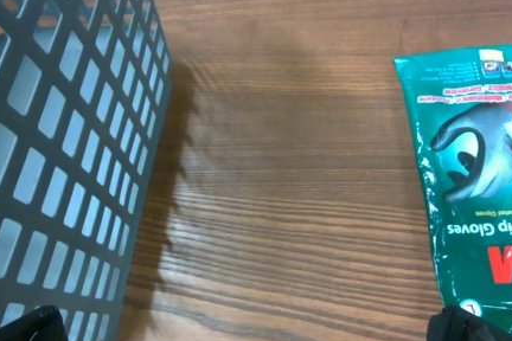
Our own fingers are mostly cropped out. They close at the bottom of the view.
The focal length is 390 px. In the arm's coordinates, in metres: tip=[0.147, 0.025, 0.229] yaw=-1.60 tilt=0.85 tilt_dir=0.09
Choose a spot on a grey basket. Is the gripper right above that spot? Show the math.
Grey basket: at (21, 83)
Going straight down, the gripper lands at: (291, 340)
Gap right in the picture ≈ -0.112 m
Gap up in the picture ≈ 0.107 m
Picture right, in the arm's axes = (cos(yaw), sin(yaw)) = (cos(-1.60), sin(-1.60)) = (-0.029, -1.000)
Picture up, in the arm's axes = (-sin(yaw), cos(yaw)) = (1.000, -0.029)
Move = gap right × picture right + gap up × picture up = -0.112 × (-0.029, -1.000) + 0.107 × (1.000, -0.029) = (0.110, 0.109) m
New position = tip + move = (0.147, 0.025) + (0.110, 0.109) = (0.257, 0.134) m
Length of the move = √(0.110² + 0.109²) = 0.155 m
Lined up (within 0.02 m)? 0.155 ≥ 0.02, so no
